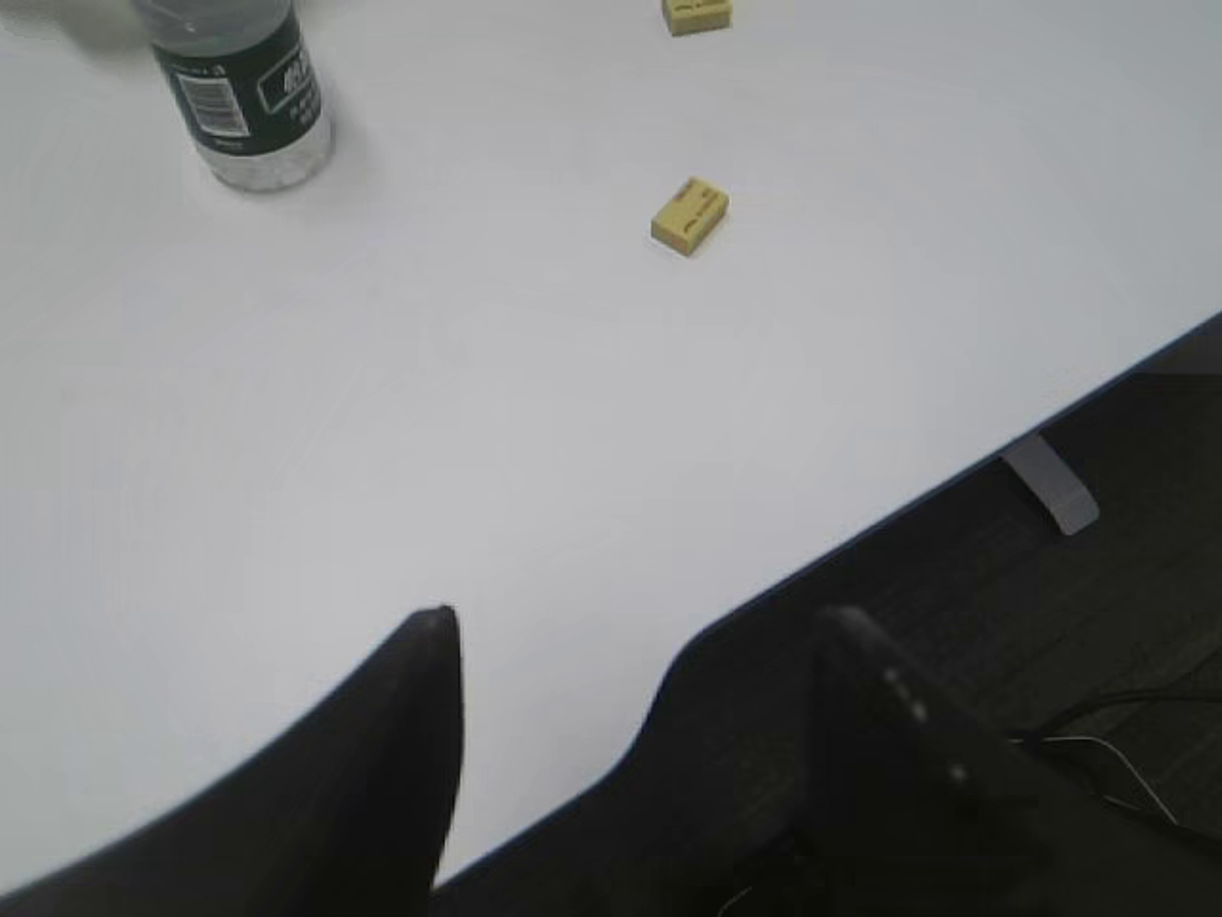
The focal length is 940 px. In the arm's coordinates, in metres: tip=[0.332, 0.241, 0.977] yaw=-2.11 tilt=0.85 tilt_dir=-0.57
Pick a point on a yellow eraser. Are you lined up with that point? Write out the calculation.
Yellow eraser: at (697, 209)
Where the gripper would land if lowered vertically: (577, 887)
Gap right in the picture: about 0.040 m
Gap up in the picture: about 0.247 m
Picture right, in the arm's axes = (cos(yaw), sin(yaw)) = (cos(-2.11), sin(-2.11)) = (-0.513, -0.858)
Picture up, in the arm's axes = (-sin(yaw), cos(yaw)) = (0.858, -0.513)
Move = gap right * picture right + gap up * picture up = 0.040 * (-0.513, -0.858) + 0.247 * (0.858, -0.513) = (0.191, -0.161) m
Goal = tip + move = (0.332, 0.241) + (0.191, -0.161) = (0.523, 0.080) m
Distance to move = sqrt(0.191^2 + (-0.161)^2) = 0.250 m
Lined up (within 0.02 m)? 0.250 >= 0.02, so no
